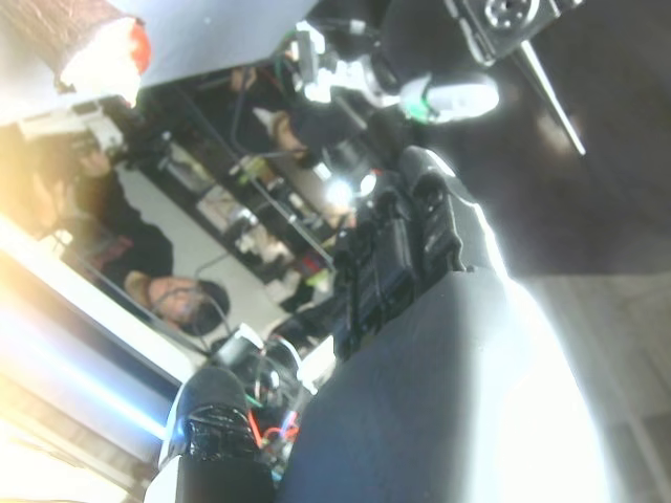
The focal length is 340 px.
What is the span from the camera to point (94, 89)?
0.184m
